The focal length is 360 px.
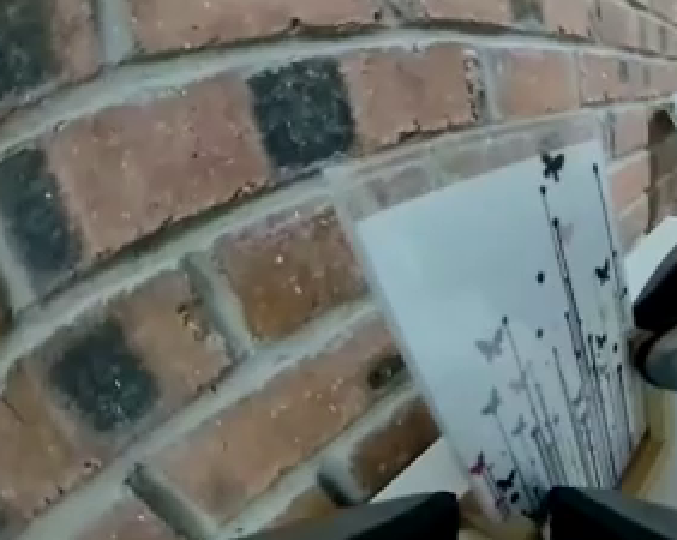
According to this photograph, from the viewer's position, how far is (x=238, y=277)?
155mm

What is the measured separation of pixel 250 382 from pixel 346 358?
4.7 cm

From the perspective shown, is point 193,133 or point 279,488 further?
point 279,488

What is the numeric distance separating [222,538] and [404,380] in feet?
0.403

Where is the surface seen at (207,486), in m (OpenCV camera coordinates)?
(-0.064, 0.090, 0.153)

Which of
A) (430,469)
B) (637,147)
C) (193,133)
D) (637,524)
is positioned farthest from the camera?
(637,147)

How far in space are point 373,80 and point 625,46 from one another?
334 millimetres

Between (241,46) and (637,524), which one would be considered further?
(241,46)

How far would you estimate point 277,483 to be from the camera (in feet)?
0.551

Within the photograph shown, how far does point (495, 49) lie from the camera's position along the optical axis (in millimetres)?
201

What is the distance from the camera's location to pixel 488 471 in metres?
0.075

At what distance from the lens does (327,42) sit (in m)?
0.157

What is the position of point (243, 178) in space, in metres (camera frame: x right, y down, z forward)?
(-0.038, -0.035, 0.152)

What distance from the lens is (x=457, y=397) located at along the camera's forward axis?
70 mm

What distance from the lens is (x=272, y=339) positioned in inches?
6.44

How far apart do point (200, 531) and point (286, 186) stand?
0.155 m

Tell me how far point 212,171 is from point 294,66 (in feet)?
0.177

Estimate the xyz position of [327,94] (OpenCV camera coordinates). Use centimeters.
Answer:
(-0.8, -7.6, 16.2)

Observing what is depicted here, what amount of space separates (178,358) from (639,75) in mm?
504

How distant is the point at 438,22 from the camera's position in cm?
18.0

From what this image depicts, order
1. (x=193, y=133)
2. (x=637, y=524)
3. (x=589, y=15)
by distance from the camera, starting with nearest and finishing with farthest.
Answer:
(x=637, y=524) → (x=193, y=133) → (x=589, y=15)

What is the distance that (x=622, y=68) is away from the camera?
0.284 m

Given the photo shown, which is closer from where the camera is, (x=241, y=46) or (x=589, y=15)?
(x=241, y=46)
